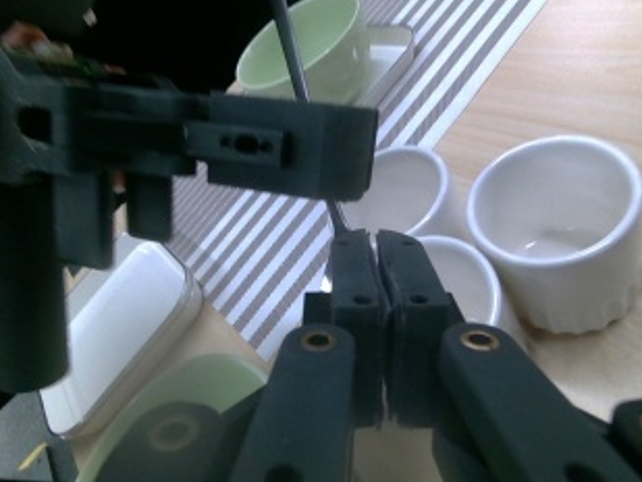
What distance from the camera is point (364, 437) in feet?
0.74

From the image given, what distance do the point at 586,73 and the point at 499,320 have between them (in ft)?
0.70

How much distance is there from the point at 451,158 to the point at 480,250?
143 mm

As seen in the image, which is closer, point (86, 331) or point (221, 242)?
point (221, 242)

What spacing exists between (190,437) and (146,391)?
0.18 m

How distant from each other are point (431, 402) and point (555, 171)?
0.483ft

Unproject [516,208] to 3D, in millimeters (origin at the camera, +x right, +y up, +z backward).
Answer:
(89, 15, -202)

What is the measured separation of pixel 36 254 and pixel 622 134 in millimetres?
291

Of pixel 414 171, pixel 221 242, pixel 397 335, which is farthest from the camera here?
pixel 221 242

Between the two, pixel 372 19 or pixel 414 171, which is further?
pixel 372 19

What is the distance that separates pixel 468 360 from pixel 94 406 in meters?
0.33

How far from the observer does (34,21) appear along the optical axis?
0.507 ft

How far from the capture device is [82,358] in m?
0.40

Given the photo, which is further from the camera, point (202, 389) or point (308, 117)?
point (202, 389)

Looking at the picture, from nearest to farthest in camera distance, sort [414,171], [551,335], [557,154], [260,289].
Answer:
[557,154] < [551,335] < [414,171] < [260,289]

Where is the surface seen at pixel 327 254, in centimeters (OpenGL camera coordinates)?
(0.5, -0.9, -31.3)

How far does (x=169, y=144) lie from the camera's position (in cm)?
11.0

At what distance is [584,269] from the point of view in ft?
0.51

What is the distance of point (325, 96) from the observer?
364mm

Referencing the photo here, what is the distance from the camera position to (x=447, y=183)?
0.20 m

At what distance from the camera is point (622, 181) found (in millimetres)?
163

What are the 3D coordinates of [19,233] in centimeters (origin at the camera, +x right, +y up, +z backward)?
(-10.7, 0.3, -16.3)

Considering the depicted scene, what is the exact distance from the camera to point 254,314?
0.32m
